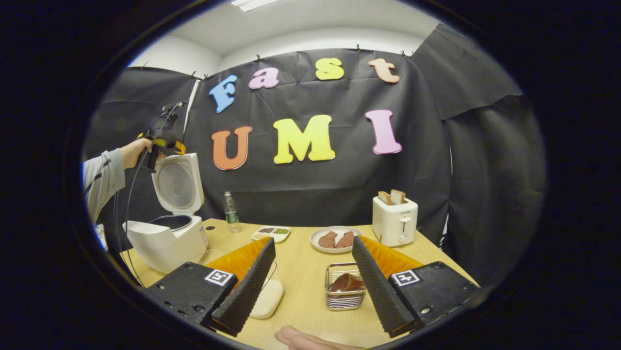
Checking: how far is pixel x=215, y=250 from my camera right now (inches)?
The camera is 17.4 inches from pixel x=215, y=250.
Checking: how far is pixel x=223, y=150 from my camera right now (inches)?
The camera is 36.1 inches from pixel x=223, y=150.
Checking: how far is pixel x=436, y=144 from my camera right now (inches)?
The camera is 27.8 inches from pixel x=436, y=144.
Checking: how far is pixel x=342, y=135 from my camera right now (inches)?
The camera is 32.8 inches from pixel x=342, y=135.
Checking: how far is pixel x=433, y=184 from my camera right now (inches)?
The camera is 28.4 inches from pixel x=433, y=184.
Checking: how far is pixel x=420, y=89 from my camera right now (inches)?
The camera is 28.2 inches from pixel x=420, y=89.
